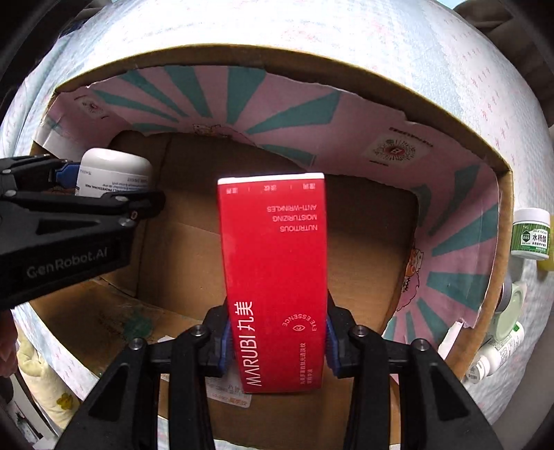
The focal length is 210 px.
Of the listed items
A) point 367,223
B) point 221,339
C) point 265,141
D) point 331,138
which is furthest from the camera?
point 367,223

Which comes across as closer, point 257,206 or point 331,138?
point 257,206

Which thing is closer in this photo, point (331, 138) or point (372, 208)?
point (331, 138)

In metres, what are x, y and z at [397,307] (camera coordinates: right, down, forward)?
(0.092, 0.054, 0.138)

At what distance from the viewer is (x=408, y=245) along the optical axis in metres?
0.146

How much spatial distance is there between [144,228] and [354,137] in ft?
0.568

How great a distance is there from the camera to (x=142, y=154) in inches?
6.01

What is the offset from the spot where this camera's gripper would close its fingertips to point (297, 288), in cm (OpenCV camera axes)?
(0.6, -1.7, -5.1)

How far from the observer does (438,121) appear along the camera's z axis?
60 millimetres

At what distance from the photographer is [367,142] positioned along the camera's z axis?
9.4cm

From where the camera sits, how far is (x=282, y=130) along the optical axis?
0.109 meters

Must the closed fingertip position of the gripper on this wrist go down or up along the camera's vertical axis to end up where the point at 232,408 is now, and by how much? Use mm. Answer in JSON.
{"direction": "down", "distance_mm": 51}

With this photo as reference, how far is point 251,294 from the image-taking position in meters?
0.079

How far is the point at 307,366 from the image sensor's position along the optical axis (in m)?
0.082

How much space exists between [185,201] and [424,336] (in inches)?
7.62

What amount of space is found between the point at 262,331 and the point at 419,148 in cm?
11.3

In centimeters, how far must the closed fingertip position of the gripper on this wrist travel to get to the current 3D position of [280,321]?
4.9

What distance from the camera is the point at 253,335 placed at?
0.265 ft

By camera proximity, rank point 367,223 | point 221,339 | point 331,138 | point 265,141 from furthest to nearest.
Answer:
1. point 367,223
2. point 265,141
3. point 331,138
4. point 221,339

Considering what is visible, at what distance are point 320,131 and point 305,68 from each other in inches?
1.52

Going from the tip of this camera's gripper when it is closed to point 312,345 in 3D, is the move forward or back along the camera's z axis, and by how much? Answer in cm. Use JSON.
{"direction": "back", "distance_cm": 4.8}

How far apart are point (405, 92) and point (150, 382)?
0.471 feet

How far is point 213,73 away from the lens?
0.238ft

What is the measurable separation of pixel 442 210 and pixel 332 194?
0.082m

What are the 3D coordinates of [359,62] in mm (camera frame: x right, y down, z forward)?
(79, -167, 141)

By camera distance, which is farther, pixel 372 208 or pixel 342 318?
pixel 372 208

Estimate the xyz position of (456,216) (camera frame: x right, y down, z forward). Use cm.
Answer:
(10.9, -1.2, 9.5)
